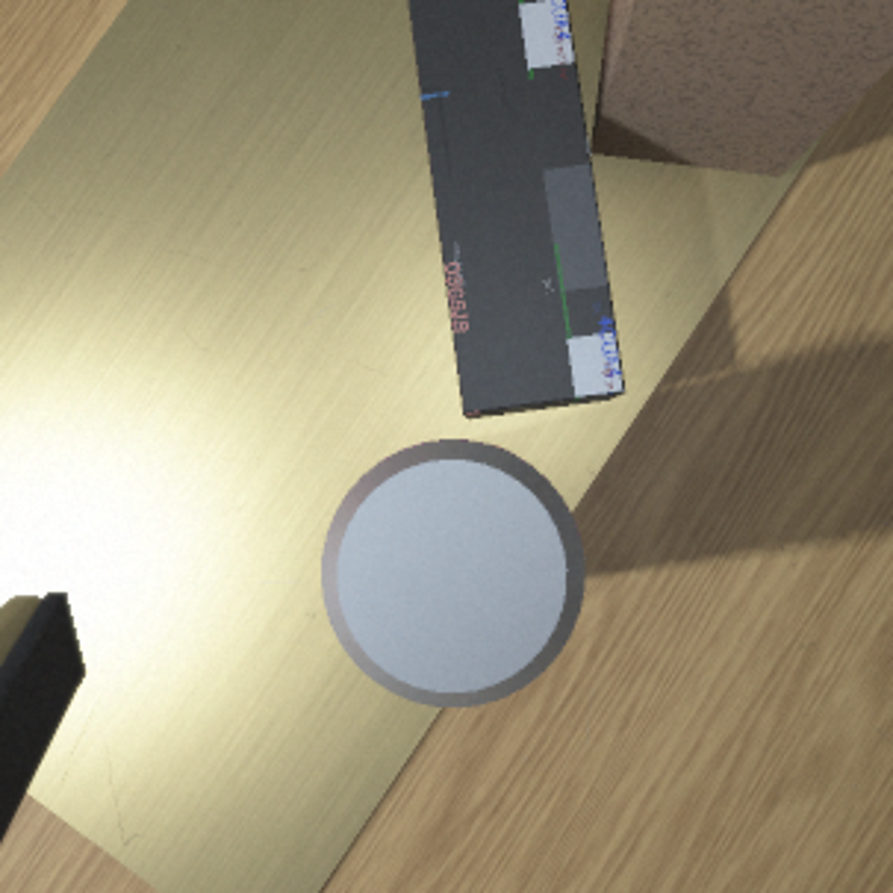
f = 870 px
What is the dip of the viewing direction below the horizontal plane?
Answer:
86°
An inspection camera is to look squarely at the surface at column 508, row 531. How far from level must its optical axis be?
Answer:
90°
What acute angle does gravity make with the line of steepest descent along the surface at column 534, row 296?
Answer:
90°
